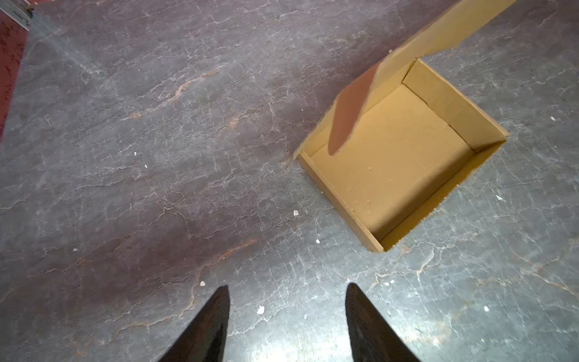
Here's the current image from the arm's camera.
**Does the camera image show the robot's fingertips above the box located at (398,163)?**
No.

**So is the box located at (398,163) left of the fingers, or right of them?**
I'm going with right.

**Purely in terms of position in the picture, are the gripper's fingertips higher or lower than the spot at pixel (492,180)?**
The gripper's fingertips are lower in the picture.

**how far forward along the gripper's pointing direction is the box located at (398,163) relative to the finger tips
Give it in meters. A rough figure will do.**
Approximately 0.19 meters.

